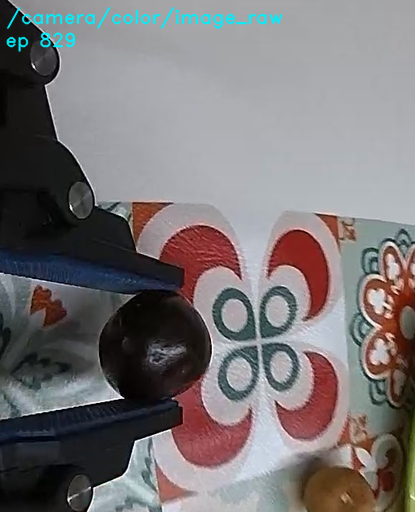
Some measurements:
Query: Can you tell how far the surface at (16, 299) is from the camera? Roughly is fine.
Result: I'd estimate 13 cm.
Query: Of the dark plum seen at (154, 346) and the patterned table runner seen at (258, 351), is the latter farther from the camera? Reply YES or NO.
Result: YES
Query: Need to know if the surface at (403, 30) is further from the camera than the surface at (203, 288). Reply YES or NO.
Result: YES
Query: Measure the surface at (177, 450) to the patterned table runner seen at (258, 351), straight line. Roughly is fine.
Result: About 5 cm apart.
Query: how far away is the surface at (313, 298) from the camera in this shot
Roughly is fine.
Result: Close to 19 cm.
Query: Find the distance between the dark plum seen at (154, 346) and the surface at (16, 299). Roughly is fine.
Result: 5 cm or so.
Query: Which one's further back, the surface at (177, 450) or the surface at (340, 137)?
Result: The surface at (340, 137) lies farther out.
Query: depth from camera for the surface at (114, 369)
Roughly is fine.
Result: Roughly 11 cm.
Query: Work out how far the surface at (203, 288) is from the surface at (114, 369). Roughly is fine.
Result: Around 6 cm.
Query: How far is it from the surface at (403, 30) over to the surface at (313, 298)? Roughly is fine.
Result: About 18 cm, straight-line.
